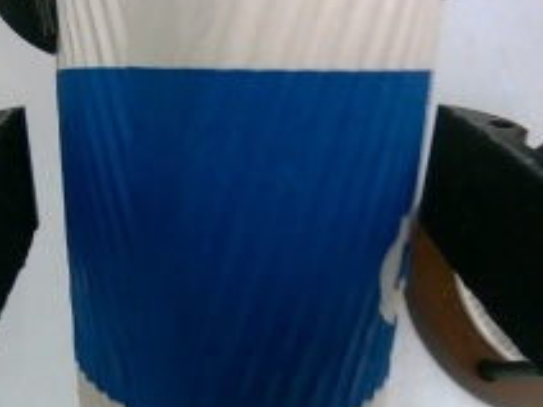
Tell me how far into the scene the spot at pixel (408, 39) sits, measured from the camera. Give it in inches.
2.9
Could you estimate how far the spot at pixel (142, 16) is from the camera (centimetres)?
6.5
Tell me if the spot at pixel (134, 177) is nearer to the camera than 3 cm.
no
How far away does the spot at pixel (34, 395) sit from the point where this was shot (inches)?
7.6
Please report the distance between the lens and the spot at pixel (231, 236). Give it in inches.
3.1
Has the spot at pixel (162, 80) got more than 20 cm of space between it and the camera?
no
